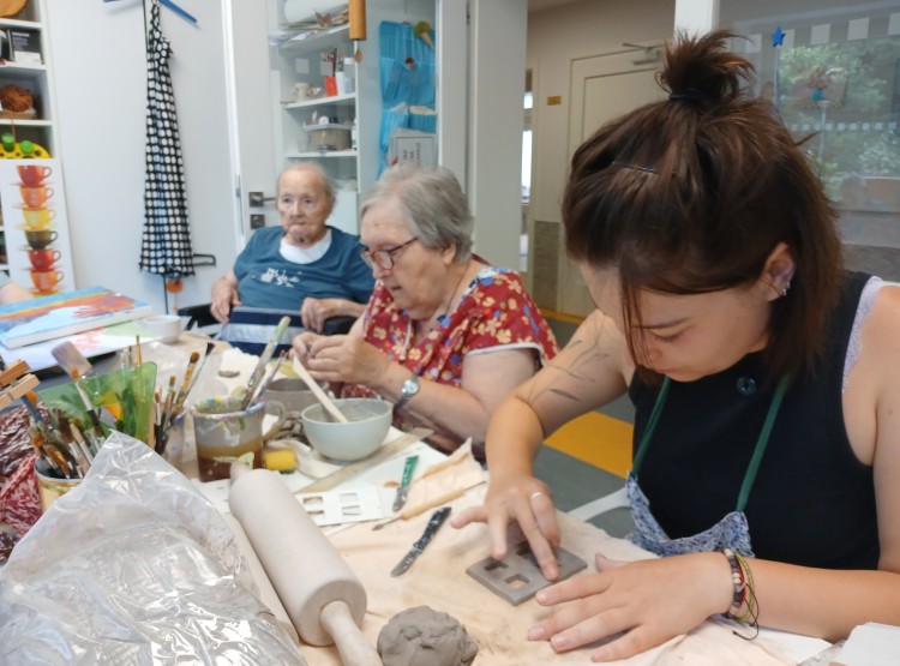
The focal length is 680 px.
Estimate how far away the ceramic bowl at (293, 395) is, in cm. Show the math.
Opposite edges: (262, 399), (316, 399)
Real span parallel to the image plane ≈ 10.5 cm
Apparent span = 316 − 262 = 54 px
Distance = focal length × real span ÷ apparent span = 680 × 10.5 ÷ 54 = 132.2 cm
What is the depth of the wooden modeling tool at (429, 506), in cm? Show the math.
Opposite edges: (374, 526), (484, 484)
Real span parallel to the image plane ≈ 17.2 cm
Apparent span = √((484 − 374)² + (526 − 484)²) = 118 px
Distance = focal length × real span ÷ apparent span = 680 × 17.2 ÷ 118 = 99.1 cm
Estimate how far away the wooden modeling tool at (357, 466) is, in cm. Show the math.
Opposite edges: (305, 494), (427, 430)
Real span parallel to the image plane ≈ 23.0 cm
Apparent span = √((427 − 305)² + (494 − 430)²) = 138 px
Distance = focal length × real span ÷ apparent span = 680 × 23.0 ÷ 138 = 113.3 cm
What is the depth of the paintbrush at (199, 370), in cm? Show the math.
Opposite edges: (212, 341), (187, 395)
Real span parallel to the image plane ≈ 9.5 cm
Apparent span = √((212 − 187)² + (395 − 341)²) = 60 px
Distance = focal length × real span ÷ apparent span = 680 × 9.5 ÷ 60 = 107.7 cm
